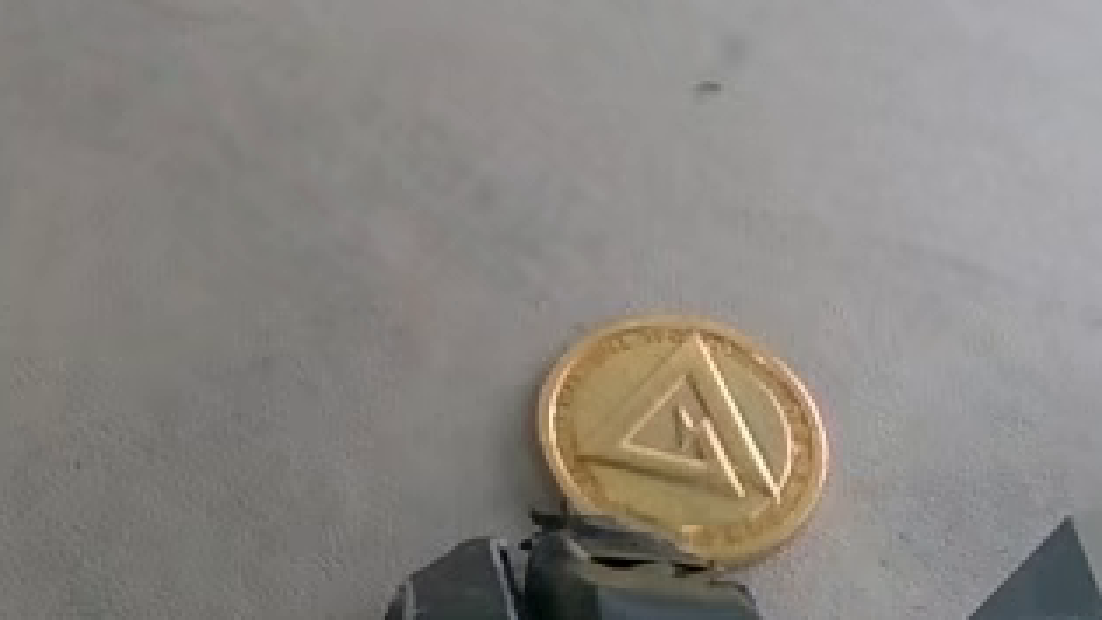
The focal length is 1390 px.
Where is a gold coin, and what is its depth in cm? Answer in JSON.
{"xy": [676, 425], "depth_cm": 11.4}
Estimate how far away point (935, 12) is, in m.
0.148
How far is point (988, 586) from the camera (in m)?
0.110
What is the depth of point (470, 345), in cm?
11.9
